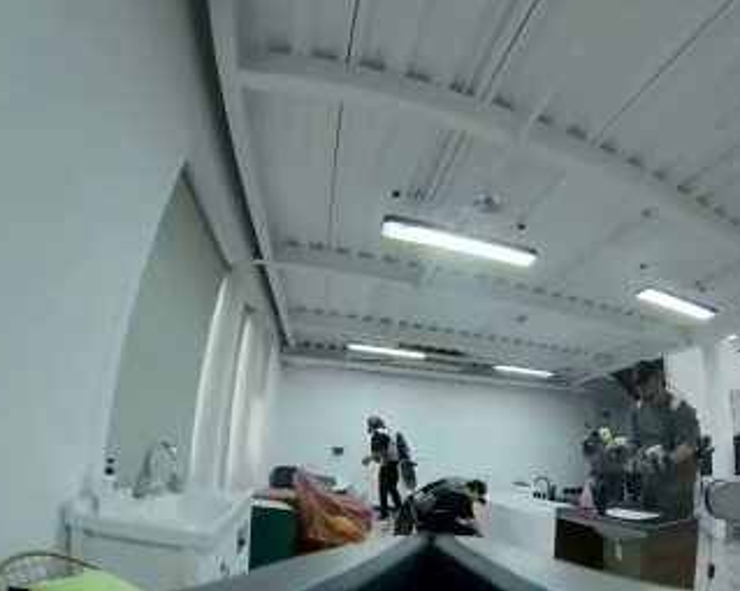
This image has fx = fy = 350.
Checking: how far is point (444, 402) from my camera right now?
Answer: Estimated at 4.42 meters.
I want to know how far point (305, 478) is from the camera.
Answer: Its depth is about 2.67 meters.
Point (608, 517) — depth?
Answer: Roughly 1.37 meters from the viewpoint.
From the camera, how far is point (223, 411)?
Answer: It's roughly 2.67 meters from the lens.
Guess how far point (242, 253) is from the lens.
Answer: I'd estimate 2.91 meters.
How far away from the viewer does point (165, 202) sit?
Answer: 1.54 meters from the camera.
